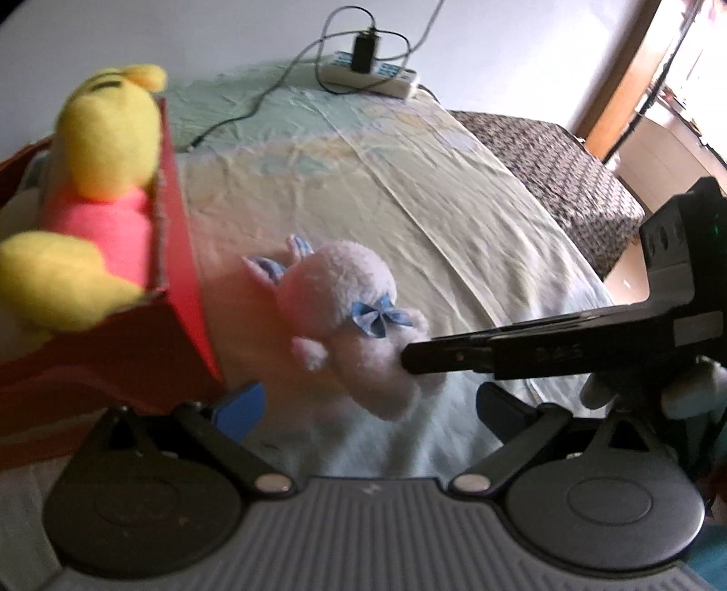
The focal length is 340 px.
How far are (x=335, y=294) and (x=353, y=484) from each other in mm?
138

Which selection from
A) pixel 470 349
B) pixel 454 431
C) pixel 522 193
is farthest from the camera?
pixel 522 193

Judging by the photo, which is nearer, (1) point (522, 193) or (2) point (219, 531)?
(2) point (219, 531)

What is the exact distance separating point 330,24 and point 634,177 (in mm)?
2427

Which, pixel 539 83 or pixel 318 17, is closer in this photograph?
pixel 318 17

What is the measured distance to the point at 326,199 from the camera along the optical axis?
0.35m

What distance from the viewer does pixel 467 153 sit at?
1.491 feet

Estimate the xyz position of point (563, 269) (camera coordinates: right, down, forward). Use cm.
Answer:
(21.8, -3.7, 35.4)

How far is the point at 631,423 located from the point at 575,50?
1124 mm

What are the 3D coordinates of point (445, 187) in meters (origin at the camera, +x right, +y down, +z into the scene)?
(0.083, -0.140, 0.396)

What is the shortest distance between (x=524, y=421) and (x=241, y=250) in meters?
0.28

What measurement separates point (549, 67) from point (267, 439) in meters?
1.09

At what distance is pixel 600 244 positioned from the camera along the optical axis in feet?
2.52

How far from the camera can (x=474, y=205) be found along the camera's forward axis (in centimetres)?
38.8

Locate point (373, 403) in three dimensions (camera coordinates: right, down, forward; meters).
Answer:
(-0.002, 0.058, 0.186)

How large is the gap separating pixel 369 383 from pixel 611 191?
1.02 metres

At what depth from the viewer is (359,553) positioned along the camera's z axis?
1.65 inches

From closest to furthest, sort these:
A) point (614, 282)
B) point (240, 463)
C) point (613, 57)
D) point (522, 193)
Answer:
point (240, 463)
point (522, 193)
point (613, 57)
point (614, 282)

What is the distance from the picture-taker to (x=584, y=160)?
86.8cm

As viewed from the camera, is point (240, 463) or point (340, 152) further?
point (340, 152)

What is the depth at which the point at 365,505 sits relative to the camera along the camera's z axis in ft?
0.18

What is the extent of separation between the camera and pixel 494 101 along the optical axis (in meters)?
0.79

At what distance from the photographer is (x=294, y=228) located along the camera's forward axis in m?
0.32
